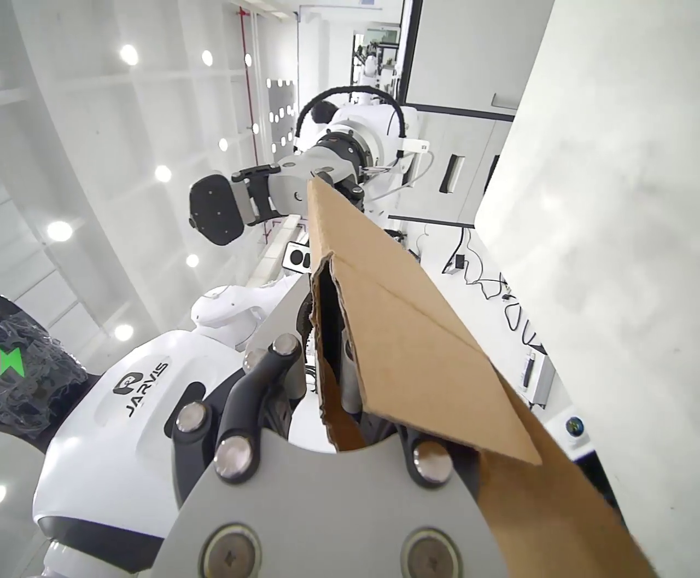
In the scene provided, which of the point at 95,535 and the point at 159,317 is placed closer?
the point at 95,535

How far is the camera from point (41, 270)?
8.711 feet

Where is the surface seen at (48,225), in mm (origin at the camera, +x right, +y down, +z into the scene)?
(-3169, -665, 2732)

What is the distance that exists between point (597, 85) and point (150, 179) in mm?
4916

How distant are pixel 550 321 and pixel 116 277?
15.146 ft

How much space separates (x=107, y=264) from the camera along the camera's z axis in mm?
3409

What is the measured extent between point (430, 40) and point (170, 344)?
897 millimetres

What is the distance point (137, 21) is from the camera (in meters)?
3.189

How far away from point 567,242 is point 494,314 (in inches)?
57.99

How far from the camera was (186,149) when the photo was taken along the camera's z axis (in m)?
4.372

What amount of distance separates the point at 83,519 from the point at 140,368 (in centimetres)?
16.1

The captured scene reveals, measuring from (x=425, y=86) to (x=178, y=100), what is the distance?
5027 mm

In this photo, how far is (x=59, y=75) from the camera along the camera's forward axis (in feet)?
8.306

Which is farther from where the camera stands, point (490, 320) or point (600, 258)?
point (490, 320)

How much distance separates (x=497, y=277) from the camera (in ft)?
5.402

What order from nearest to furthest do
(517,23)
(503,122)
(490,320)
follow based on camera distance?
(517,23), (503,122), (490,320)

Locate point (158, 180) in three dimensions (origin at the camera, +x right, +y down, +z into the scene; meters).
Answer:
(-2.744, -1.599, 3.968)

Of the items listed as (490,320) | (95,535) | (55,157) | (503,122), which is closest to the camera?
(95,535)

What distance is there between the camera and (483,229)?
0.575 meters

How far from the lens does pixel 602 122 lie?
285 mm

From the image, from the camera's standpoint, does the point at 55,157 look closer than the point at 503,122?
No

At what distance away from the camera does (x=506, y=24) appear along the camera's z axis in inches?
22.32

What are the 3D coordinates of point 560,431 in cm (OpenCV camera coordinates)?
(59.5, 38.8, 64.7)
